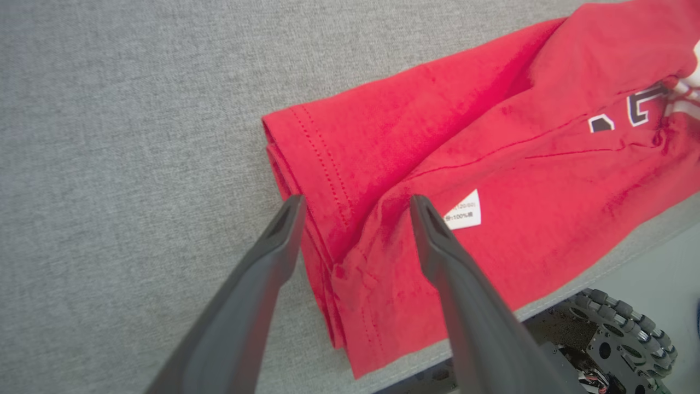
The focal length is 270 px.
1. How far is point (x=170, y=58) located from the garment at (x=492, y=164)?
About 16.3 cm.
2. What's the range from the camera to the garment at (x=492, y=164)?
About 12.9 cm.
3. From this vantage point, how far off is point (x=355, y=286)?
About 12.4 cm.
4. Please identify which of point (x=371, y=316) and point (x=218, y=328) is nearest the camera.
Point (x=218, y=328).
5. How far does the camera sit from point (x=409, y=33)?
About 15.0 cm.
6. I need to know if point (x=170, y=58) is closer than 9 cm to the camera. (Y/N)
N.
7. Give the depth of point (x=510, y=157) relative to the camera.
About 13.2 cm.
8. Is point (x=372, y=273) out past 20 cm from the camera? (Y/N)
N.
